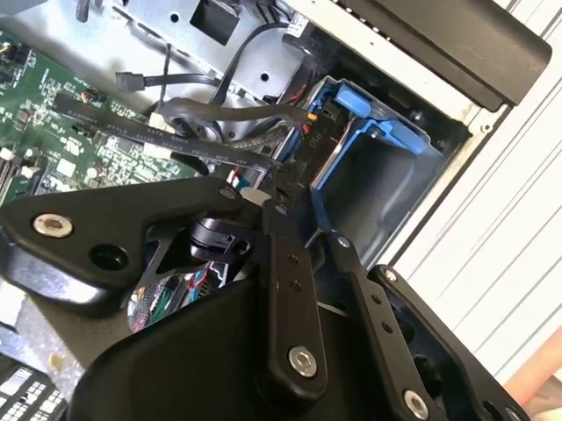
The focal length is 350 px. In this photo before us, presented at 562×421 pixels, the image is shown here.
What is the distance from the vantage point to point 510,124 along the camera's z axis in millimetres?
313

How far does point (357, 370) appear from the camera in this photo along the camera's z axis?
0.245ft

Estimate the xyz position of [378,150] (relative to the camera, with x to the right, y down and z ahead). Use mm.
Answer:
(75, -45, 262)

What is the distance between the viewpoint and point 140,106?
29.4 cm

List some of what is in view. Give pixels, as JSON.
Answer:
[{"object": "flat black disk wire", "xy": [212, 152]}]

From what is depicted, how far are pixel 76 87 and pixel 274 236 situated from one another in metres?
0.267

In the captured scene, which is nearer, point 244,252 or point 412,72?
point 244,252

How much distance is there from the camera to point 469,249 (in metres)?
0.345

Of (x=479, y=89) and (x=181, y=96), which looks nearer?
(x=479, y=89)

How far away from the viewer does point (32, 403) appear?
33.5cm

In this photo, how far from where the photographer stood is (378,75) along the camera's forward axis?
0.156 m

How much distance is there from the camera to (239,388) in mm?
61

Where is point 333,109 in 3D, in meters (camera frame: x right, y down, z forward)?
(0.025, -0.047, 0.162)

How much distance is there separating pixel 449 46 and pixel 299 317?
0.126m

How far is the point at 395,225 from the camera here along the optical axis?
0.584 ft

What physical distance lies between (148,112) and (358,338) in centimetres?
27.6

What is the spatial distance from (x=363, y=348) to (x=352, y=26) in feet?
0.395

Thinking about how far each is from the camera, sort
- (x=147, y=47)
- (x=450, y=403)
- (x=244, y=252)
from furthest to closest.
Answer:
(x=147, y=47) > (x=244, y=252) > (x=450, y=403)
